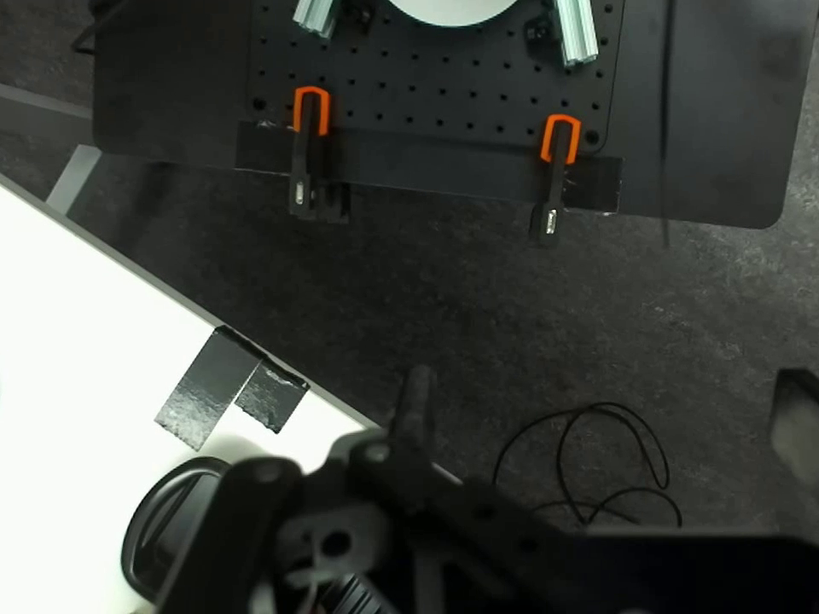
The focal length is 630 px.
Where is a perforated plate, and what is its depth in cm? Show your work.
Pixel: (426, 82)
Endpoints: (250, 51), (613, 76)
Size in the image = sqrt((613 - 250)**2 + (76 - 51)**2) = 364 px
Real size ~ 30.2 cm
Distance from the camera = focal length * real size / size in the image = 630 * 30.2 / 364 = 52.3 cm
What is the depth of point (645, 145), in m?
0.525
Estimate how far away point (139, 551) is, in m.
0.564
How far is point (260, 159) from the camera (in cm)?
54.0
